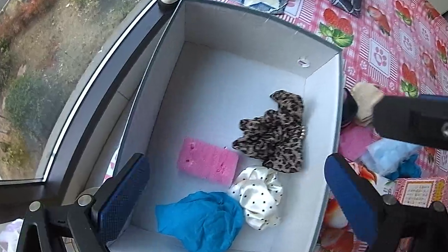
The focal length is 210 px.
If you pull the pink strawberry cloth at [388, 34] toward the centre of the photo, on which side of it are you, left or right?
A. left
B. right
Answer: A.
Where should a robot be, left or right of the pink strawberry cloth at [388, 34], to pull it away from the side edge of the picture it's nearest?
A. right
B. left
Answer: B.
